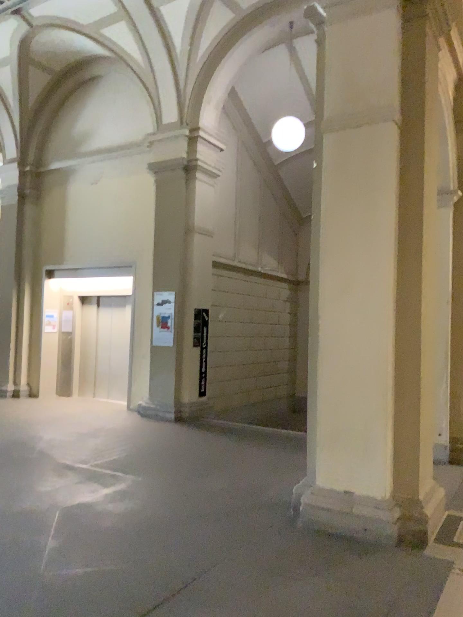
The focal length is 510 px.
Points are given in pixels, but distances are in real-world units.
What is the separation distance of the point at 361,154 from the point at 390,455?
2.32 meters

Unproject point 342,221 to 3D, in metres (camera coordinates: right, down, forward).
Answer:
(0.87, -0.67, 4.05)

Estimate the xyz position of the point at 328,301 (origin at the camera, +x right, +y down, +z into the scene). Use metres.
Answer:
(0.76, -0.04, 4.09)

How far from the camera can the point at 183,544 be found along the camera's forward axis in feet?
11.6

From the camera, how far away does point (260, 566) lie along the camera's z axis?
128 inches

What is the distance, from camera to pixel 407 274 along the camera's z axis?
3.93 metres

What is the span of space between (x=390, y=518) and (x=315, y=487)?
0.59m

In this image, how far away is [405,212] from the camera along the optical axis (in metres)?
3.92

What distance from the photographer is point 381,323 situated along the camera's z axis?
12.6 ft

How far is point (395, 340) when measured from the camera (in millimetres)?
3896

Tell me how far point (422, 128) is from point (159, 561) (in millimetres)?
3778

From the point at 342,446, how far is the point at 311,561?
0.92 metres

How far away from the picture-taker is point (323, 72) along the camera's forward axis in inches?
171

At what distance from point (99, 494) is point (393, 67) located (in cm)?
426

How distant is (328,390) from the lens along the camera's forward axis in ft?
13.4

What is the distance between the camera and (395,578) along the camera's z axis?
314 cm

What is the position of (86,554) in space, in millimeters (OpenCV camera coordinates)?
(-941, 1600, 3318)
